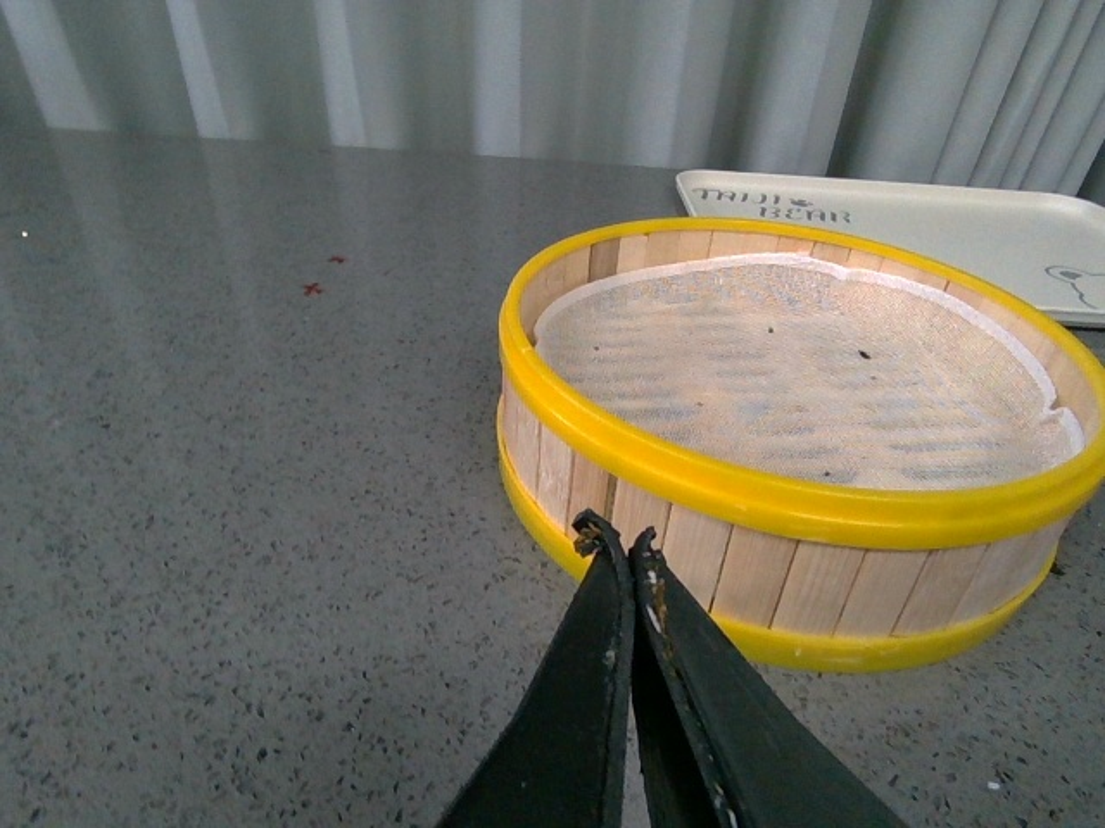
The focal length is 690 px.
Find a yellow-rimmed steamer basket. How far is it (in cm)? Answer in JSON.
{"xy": [822, 573], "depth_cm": 18.8}
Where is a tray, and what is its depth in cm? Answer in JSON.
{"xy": [1038, 245], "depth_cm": 55.1}
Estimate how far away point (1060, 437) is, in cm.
23.8
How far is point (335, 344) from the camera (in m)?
0.365
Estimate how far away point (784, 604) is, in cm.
19.7
